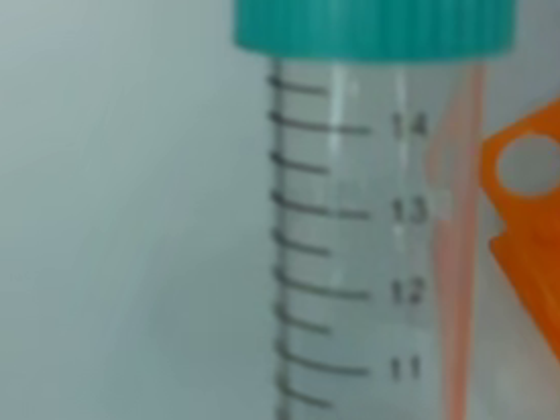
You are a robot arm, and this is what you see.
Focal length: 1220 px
am i right that the point at (271, 9) is further from camera than the point at (157, 227)
a: No
b: Yes

a

am i right that the point at (90, 182) is further from camera than the point at (487, 304)
a: No
b: Yes

b

How far is the point at (139, 333) from where the picture was taken?
a: 186 millimetres
b: 329 millimetres
c: 582 millimetres

b

So how far away from us is the point at (78, 208) in this picture?
a: 346 millimetres
b: 183 millimetres

a

Distance of the point at (149, 321) from the lens?
a: 781 millimetres
b: 329 millimetres
c: 214 millimetres
d: 507 millimetres

b

Give an estimate of the distance between the point at (271, 9) and the point at (90, 182).
a: 259 millimetres
b: 1244 millimetres
c: 438 millimetres
d: 738 millimetres

a

Checking: how far is the point at (139, 333) from the point at (157, 227)?
a: 5 millimetres
b: 9 millimetres
c: 30 millimetres
d: 16 millimetres

c

